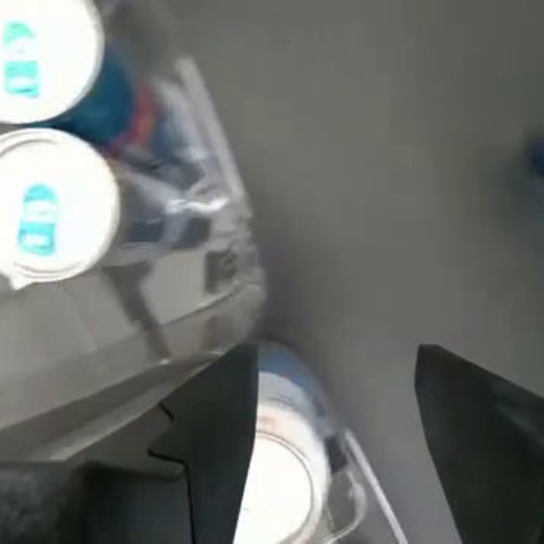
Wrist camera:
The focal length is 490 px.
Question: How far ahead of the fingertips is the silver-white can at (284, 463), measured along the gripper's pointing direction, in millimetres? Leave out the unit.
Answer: 56

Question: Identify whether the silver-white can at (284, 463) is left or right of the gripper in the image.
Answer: left

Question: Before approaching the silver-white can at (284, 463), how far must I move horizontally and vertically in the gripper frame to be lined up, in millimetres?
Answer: 14 left, 79 down

